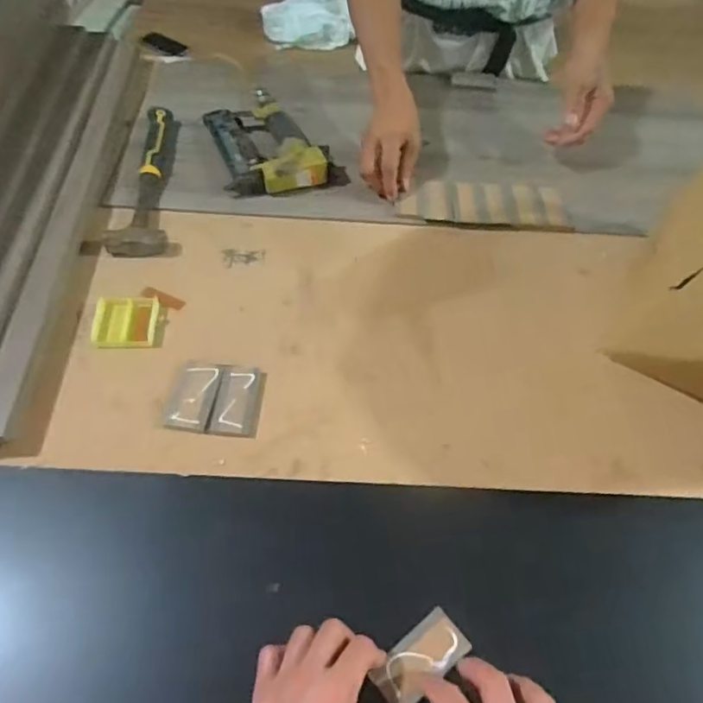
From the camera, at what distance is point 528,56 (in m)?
0.954

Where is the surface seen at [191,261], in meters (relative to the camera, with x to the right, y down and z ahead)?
(-0.197, -0.111, 0.692)

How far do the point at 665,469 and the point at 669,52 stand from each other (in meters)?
2.001

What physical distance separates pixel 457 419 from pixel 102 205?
0.500 meters

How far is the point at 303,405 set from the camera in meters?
0.596

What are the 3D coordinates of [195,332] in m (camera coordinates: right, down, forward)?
(-0.177, -0.022, 0.640)

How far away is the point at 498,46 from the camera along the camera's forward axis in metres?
0.919

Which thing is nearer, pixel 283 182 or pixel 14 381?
pixel 14 381

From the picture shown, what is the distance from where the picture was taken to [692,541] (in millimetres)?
542

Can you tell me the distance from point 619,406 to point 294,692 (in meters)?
0.426

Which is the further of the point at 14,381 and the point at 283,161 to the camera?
the point at 283,161

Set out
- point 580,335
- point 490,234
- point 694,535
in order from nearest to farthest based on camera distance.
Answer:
point 694,535, point 580,335, point 490,234

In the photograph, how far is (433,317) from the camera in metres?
0.670

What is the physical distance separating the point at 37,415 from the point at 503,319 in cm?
51.7

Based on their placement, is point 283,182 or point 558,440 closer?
point 558,440

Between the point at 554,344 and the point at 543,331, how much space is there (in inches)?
0.82

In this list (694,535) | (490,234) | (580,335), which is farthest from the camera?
(490,234)

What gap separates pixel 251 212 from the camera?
0.742 m

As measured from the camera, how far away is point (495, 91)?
0.948 meters

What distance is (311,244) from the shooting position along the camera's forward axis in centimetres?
72.2

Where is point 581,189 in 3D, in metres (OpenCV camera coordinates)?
(0.342, -0.241, 0.838)

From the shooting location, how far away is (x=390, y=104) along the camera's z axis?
758mm

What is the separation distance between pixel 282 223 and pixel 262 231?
0.029m
